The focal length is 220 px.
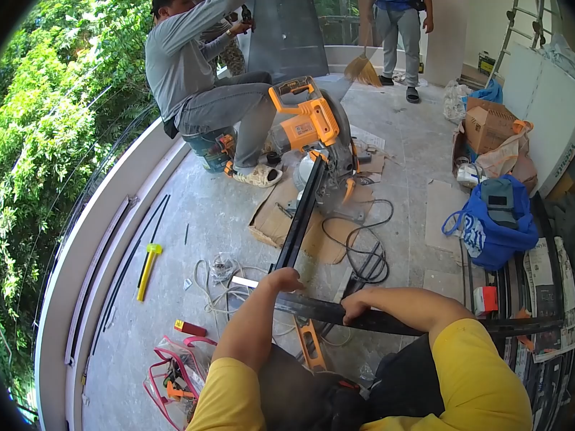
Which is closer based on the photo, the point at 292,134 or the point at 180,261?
the point at 292,134

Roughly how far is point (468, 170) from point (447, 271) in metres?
0.486

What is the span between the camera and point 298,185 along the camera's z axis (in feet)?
3.232

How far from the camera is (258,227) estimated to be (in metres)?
0.946

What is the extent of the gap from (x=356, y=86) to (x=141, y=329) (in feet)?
7.338

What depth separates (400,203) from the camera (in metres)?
0.883

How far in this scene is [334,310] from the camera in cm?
58.4

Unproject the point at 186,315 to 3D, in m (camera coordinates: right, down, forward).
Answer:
(-0.412, 0.398, 0.760)

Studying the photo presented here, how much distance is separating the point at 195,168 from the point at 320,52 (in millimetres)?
1675

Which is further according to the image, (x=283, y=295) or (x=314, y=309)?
(x=283, y=295)

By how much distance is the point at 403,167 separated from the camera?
99.6 centimetres

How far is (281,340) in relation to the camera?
0.661m

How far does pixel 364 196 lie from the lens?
3.036ft

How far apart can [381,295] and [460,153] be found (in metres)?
1.056

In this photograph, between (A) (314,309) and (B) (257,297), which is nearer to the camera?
(B) (257,297)

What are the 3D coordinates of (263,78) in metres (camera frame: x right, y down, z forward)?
(-0.139, -0.761, 1.053)

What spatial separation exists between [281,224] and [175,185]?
806 millimetres

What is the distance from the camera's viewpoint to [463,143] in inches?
34.97

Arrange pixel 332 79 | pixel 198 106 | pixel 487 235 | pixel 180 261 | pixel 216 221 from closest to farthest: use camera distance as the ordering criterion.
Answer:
1. pixel 487 235
2. pixel 198 106
3. pixel 180 261
4. pixel 216 221
5. pixel 332 79

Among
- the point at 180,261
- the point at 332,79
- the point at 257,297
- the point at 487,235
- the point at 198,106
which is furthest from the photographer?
the point at 332,79

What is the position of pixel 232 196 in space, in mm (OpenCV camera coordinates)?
(-284, -96, 1103)

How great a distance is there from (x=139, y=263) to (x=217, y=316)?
1.869 ft

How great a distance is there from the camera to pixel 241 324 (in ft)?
1.176
